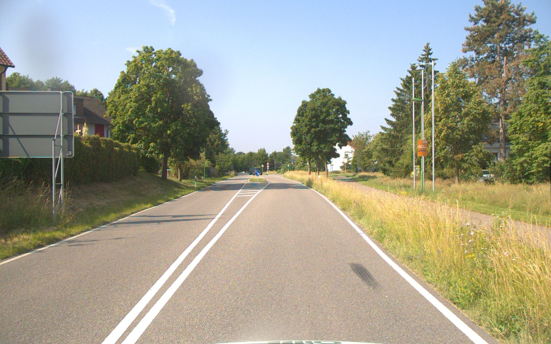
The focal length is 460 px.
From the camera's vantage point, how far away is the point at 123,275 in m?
6.70

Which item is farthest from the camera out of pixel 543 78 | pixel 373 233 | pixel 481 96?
pixel 481 96

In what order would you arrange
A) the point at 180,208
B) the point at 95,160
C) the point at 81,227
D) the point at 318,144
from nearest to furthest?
the point at 81,227
the point at 180,208
the point at 95,160
the point at 318,144

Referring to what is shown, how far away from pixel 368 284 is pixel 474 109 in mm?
29615

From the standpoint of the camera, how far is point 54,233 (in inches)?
428

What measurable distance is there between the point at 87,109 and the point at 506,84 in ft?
162

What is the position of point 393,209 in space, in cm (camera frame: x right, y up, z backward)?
(249, -84, -1013)

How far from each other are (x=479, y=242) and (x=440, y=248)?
0.54 meters

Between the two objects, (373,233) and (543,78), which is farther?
(543,78)

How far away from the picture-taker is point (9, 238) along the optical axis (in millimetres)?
10793

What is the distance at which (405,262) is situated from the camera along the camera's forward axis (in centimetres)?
791

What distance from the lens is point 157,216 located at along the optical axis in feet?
51.1

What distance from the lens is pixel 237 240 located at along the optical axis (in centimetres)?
987

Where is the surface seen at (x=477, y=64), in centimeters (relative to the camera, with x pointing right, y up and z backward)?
(1788, 901, -4194)

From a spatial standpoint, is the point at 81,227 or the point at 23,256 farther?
the point at 81,227

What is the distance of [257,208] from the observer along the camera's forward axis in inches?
705

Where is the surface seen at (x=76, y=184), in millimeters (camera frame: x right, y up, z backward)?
(-9033, -654, -20585)

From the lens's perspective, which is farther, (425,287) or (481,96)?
(481,96)

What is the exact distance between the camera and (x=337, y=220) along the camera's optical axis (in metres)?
14.3

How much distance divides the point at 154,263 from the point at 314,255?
9.04 ft

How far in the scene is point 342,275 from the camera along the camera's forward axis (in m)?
6.76

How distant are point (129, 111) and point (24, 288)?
106 feet

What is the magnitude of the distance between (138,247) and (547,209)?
11.9m
